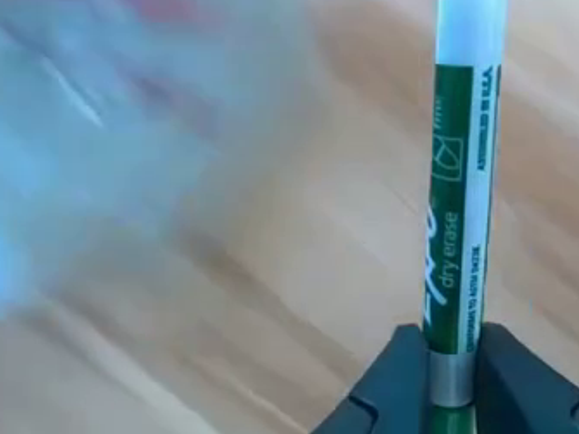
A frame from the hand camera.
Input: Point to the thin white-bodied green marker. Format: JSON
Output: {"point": [460, 147]}
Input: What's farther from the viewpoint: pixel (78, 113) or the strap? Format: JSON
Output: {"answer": null}
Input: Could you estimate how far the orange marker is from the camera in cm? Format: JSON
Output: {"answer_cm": null}
